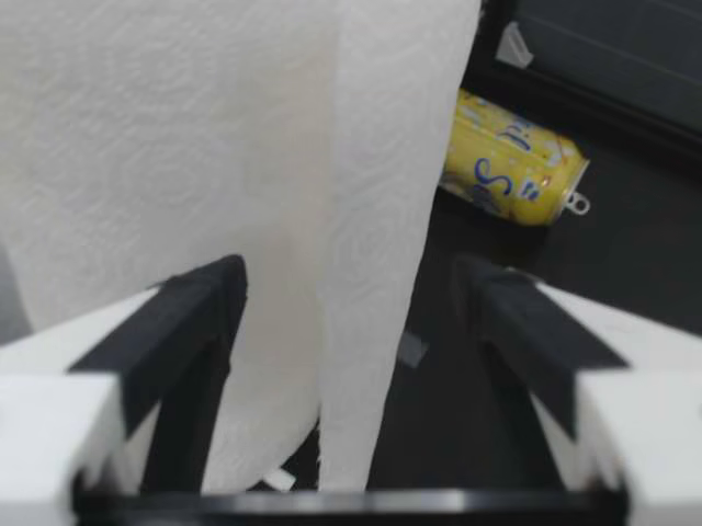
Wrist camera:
> Point (682,323) and point (664,216): which of them is farther from the lens?
point (664,216)
> Guess how far point (665,128) is from the lens.
about 0.597 m
> Say the depth of point (578,218).
about 0.515 m
> how far is point (578,218) from point (626,304) in real life
about 0.083 m
> What distance is point (652,231) from the camera at?
about 0.513 m
